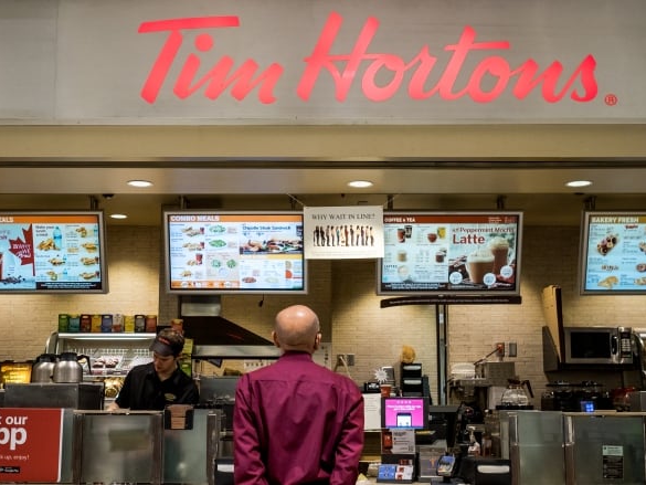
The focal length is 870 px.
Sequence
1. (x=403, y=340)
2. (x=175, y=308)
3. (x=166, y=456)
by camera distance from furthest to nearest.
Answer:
(x=403, y=340) → (x=175, y=308) → (x=166, y=456)

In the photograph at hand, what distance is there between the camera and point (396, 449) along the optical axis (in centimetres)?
567

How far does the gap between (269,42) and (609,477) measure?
3.33m

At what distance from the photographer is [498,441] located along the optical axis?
5157 mm

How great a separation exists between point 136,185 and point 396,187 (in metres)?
1.92

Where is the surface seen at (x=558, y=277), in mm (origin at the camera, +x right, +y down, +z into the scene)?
(2941, 442, 10904)

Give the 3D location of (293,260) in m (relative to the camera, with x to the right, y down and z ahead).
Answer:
(-0.23, 0.14, 6.75)

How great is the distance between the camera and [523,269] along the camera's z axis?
36.0 feet

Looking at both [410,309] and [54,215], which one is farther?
[410,309]

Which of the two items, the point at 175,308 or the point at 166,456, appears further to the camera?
the point at 175,308

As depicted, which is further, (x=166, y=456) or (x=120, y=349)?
(x=120, y=349)

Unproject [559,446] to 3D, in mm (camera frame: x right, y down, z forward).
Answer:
(1375, 1189, 5075)

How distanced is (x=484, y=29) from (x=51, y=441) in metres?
3.66

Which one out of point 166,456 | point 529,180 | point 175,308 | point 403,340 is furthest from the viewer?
point 403,340

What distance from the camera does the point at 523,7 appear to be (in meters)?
5.55

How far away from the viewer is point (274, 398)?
349 centimetres

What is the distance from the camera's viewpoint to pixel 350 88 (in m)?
5.49

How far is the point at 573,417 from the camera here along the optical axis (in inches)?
199

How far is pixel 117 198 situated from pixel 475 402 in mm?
4982

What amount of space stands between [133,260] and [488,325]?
4571 mm

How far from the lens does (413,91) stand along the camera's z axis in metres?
5.51

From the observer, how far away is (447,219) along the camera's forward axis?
267 inches

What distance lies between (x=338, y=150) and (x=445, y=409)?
2.91m
